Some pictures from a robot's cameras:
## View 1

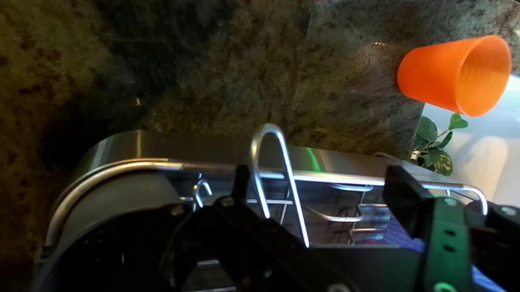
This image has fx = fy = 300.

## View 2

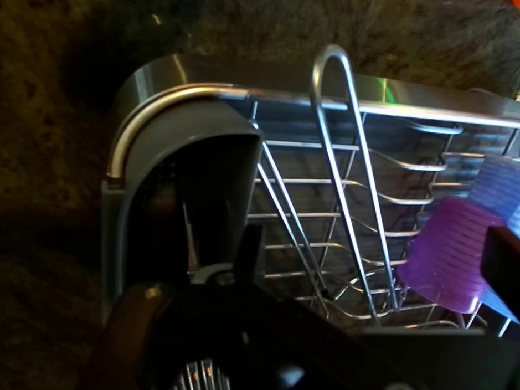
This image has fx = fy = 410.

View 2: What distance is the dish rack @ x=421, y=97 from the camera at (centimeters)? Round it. The dish rack @ x=421, y=97 appears at a camera distance of 25 centimetres.
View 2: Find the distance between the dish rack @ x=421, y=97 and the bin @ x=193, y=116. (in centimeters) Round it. The segment joining the dish rack @ x=421, y=97 and the bin @ x=193, y=116 has a length of 15 centimetres.
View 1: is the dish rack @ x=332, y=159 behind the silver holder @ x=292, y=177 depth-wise Yes
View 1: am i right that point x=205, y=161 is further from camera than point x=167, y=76 No
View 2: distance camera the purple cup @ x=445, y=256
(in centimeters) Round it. The distance between the lens and the purple cup @ x=445, y=256 is 33 centimetres.
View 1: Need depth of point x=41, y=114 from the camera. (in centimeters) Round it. Point x=41, y=114 has a depth from the camera of 23 centimetres.
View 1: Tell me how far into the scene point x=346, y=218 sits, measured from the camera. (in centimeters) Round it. Point x=346, y=218 lies at roughly 27 centimetres from the camera.
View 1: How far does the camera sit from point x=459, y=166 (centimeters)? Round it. Relative to the camera, point x=459, y=166 sits at a depth of 79 centimetres.
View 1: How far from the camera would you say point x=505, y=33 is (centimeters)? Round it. Looking through the camera, point x=505, y=33 is about 40 centimetres away.
